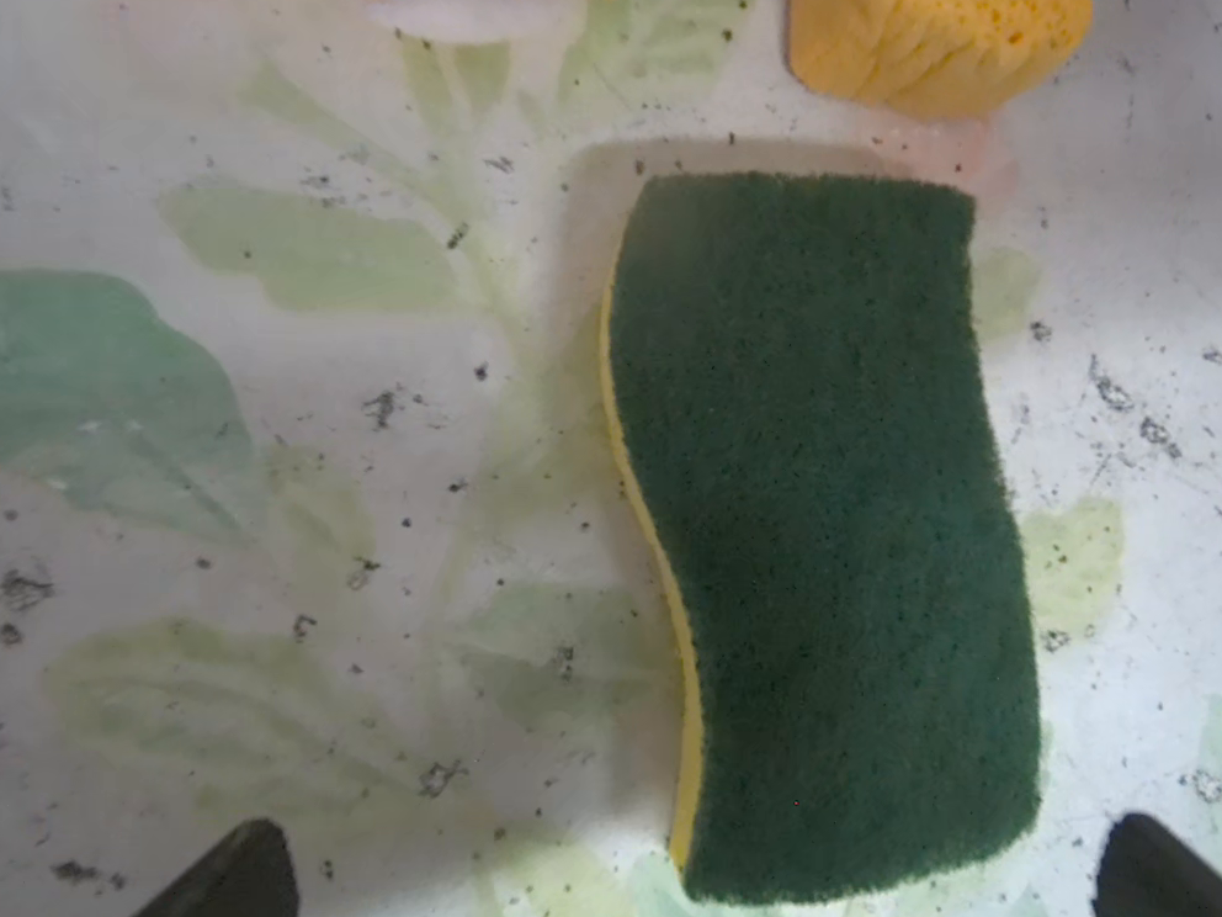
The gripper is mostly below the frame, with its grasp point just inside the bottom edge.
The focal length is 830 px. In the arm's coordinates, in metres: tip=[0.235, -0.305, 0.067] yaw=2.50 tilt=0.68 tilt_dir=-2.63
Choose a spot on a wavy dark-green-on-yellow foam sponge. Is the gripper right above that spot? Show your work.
Wavy dark-green-on-yellow foam sponge: pixel (791, 386)
Where the gripper would land: (595, 758)
Offset right in the picture ≈ 0.028 m
Offset up in the picture ≈ 0.060 m
Picture right, in the arm's axes = (cos(yaw), sin(yaw)) = (cos(2.50), sin(2.50)) = (-0.801, 0.598)
Picture up, in the arm's axes = (-sin(yaw), cos(yaw)) = (-0.598, -0.801)
Move = offset right × picture right + offset up × picture up = 0.028 × (-0.801, 0.598) + 0.060 × (-0.598, -0.801) = (-0.058, -0.031) m
Goal = tip + move = (0.235, -0.305) + (-0.058, -0.031) = (0.177, -0.336) m
Length of the move = √((-0.058)² + (-0.031)²) = 0.066 m
Lined up (within 0.02 m)? 0.066 ≥ 0.02, so no
